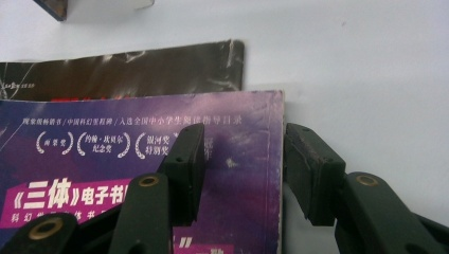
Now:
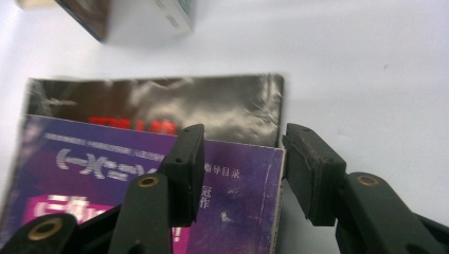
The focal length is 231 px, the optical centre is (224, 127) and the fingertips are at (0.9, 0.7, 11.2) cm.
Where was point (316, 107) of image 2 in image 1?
[276, 70]
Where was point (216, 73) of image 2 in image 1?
[178, 45]
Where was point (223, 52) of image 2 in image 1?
[185, 22]
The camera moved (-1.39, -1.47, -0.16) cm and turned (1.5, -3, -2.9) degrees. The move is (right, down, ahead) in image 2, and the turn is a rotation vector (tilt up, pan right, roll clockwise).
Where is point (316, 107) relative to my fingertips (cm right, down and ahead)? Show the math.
Same point in image 1: (276, 70)
Lens distortion: small
Corrected for the turn = (276, 70) rotated by (-1.5, 3, 2.9) degrees = (291, 79)
Shift in y = 79 - 107 = -28 px
Pixels from centre = 79 - 127 = -48 px
Depth = (focal length * move down - pixels from centre * move ahead) / shift = (231 * (-1.47) - (-48) * (-0.16)) / (-28) = (-339.57 - 7.68) / (-28) = -347.25 / (-28) = 12.4 cm
Right of the camera = (x - centre x) * depth / focal length = (316 - 224) * 12.4 / 231 = 4.9 cm
Down from the camera = (y - centre y) * depth / focal length = (107 - 127) * 12.4 / 231 = -1.1 cm
From the fingertips = (right, down, depth) - fingertips = (4.9, -1.1, 12.4) - (0.9, 0.7, 11.2) = (4.0, -1.8, 1.2) cm
Between the fingers? no
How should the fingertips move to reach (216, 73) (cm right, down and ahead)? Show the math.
Same point in image 1: (178, 45)
Lens distortion: small
Corrected for the turn = (178, 45) rotated by (-1.5, 3, 2.9) degrees = (195, 51)
Shift in y = 51 - 73 = -22 px
Pixels from centre = 51 - 127 = -76 px
Depth = (focal length * move down - pixels from centre * move ahead) / shift = (231 * (-1.47) - (-76) * (-0.16)) / (-22) = (-339.57 - 12.16) / (-22) = -351.73 / (-22) = 16.0 cm
Right of the camera = (x - centre x) * depth / focal length = (216 - 224) * 16.0 / 231 = -0.6 cm
Down from the camera = (y - centre y) * depth / focal length = (73 - 127) * 16.0 / 231 = -3.7 cm
From the fingertips = (right, down, depth) - fingertips = (-0.6, -3.7, 16.0) - (0.9, 0.7, 11.2) = (-1.5, -4.4, 4.8) cm
Between the fingers? no
